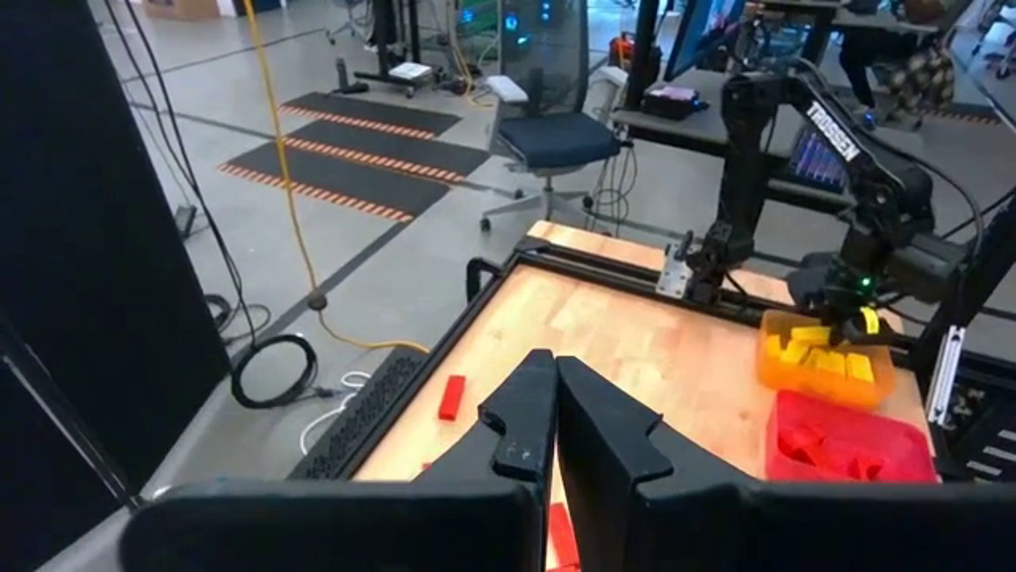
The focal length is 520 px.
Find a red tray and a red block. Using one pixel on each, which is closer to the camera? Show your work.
Red tray: at (831, 442), depth ≈ 68.2 cm
Red block: at (456, 380), depth ≈ 80.0 cm
Depths: 68.2 < 80.0
Closer: red tray
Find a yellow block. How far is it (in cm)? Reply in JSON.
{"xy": [859, 364], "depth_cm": 81.2}
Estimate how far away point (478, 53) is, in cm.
541.0
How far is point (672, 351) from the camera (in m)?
0.884
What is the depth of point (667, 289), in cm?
98.7
